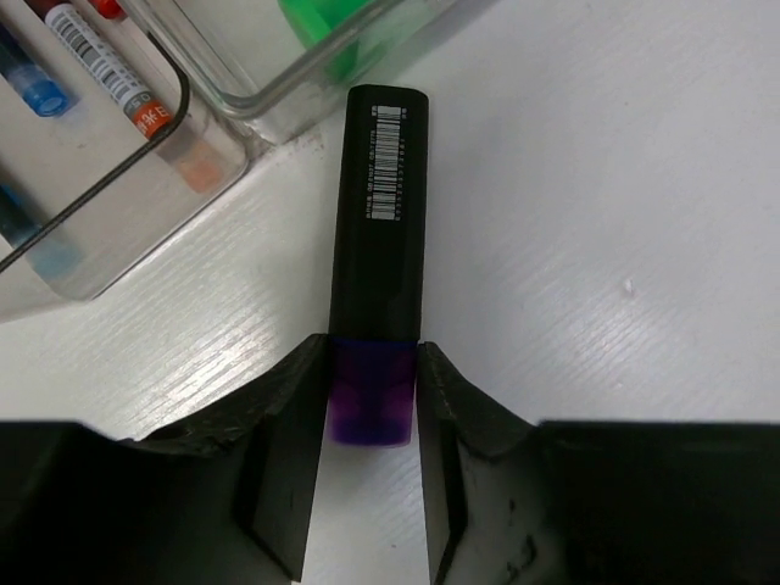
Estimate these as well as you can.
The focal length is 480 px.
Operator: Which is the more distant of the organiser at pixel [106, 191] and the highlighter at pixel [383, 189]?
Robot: highlighter
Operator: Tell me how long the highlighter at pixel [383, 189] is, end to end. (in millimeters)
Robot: 103
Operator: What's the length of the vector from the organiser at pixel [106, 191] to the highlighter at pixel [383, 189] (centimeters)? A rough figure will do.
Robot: 7
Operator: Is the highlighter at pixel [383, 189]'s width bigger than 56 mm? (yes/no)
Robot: No
